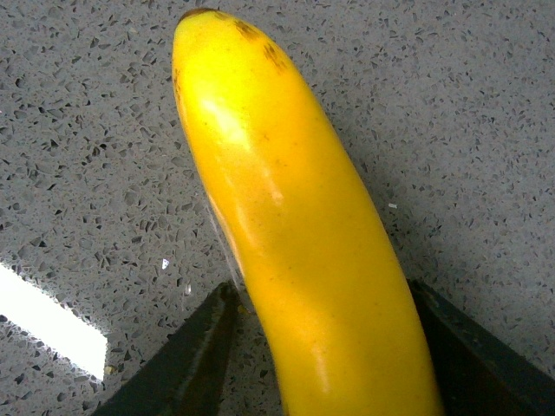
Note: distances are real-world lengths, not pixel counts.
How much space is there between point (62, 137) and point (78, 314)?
5.5cm

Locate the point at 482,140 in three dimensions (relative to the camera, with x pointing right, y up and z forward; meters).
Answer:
(0.082, 0.029, 0.137)

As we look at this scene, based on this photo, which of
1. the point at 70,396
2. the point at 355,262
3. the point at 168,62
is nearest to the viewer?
the point at 355,262

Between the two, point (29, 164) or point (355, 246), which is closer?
point (355, 246)

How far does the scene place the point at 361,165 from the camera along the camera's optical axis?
0.125m

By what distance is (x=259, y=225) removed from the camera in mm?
77

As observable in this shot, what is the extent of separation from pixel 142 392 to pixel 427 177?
11.4cm

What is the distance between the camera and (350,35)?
5.28 inches

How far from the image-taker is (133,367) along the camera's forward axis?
0.100 m

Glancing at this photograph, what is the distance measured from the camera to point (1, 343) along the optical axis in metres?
0.096

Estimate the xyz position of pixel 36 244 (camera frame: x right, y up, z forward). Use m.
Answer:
(-0.072, -0.010, 0.102)

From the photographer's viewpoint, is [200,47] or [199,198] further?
[199,198]

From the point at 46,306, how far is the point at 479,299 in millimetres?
142

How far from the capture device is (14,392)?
0.094m

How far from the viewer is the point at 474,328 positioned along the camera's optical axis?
0.078m

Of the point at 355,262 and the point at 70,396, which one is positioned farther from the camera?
the point at 70,396

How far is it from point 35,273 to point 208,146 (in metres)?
0.067

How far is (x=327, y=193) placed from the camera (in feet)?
0.253

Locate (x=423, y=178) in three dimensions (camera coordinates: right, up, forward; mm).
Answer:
(54, 13, 129)

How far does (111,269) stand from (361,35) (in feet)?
0.407

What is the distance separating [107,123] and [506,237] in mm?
149

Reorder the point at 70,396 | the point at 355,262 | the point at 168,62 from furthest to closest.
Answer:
the point at 168,62, the point at 70,396, the point at 355,262

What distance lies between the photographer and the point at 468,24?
0.147m
